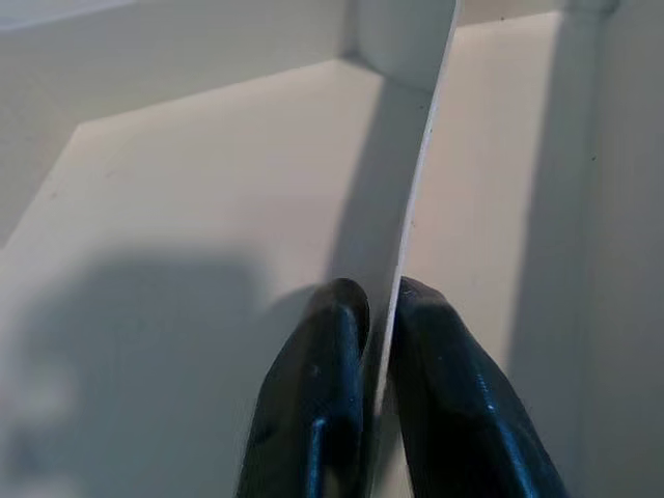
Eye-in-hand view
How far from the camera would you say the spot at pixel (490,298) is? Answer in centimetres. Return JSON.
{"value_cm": 11.1}

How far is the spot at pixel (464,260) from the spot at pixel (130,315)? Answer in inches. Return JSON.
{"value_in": 4.1}

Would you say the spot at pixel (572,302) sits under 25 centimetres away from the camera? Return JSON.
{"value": true}

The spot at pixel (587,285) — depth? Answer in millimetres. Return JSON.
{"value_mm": 109}

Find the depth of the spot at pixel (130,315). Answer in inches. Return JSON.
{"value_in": 5.2}

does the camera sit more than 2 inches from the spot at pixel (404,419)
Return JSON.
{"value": true}

